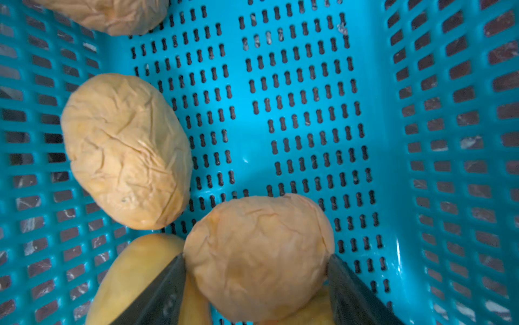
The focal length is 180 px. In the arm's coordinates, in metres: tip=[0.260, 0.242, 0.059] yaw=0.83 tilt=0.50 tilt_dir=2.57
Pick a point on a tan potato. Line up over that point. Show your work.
Tan potato: pixel (252, 234)
Spot straight below the gripper: (256, 264)
Gap right in the picture ≈ -0.001 m
Gap up in the picture ≈ 0.016 m
Picture right, in the arm's axes = (cos(yaw), sin(yaw)) = (cos(0.83), sin(0.83)) = (0.675, 0.738)
Picture up, in the arm's axes = (-sin(yaw), cos(yaw)) = (-0.738, 0.675)
Move = gap right · picture right + gap up · picture up = -0.001 · (0.675, 0.738) + 0.016 · (-0.738, 0.675) = (-0.012, 0.010) m
Goal = tip + move = (0.260, 0.242) + (-0.012, 0.010) = (0.248, 0.252) m
Distance to move = √((-0.012)² + 0.010²) = 0.016 m
Lined up before the move (within 0.02 m)? 0.016 < 0.02, so yes
